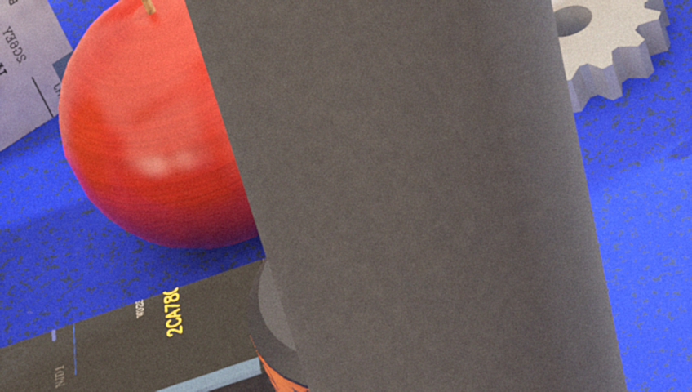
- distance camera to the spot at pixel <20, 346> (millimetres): 628
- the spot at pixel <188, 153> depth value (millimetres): 640
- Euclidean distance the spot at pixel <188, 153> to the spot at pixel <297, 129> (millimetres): 336
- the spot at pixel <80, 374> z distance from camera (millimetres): 611
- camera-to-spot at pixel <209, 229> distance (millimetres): 657
